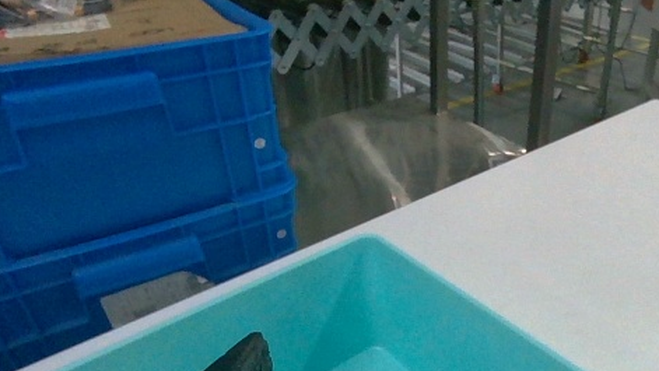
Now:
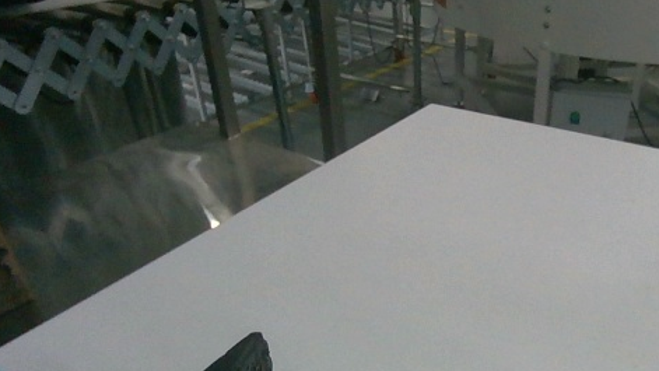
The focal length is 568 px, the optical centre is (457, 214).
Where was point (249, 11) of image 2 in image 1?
[464, 2]
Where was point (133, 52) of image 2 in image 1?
[368, 30]
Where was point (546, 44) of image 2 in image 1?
out of view
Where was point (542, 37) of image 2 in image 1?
out of view
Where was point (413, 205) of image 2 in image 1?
[645, 187]
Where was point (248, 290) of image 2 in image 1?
[505, 234]
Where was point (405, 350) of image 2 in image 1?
[652, 307]
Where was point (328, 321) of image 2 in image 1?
[578, 271]
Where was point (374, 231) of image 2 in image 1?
[610, 204]
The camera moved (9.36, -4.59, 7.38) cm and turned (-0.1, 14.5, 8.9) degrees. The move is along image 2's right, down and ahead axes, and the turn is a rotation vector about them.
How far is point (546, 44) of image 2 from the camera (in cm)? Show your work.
In image 1: out of view, so can't triangulate
Depth by eye: about 176.5 cm
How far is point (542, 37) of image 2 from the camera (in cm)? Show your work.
In image 1: out of view, so can't triangulate
Depth by eye: about 176.2 cm
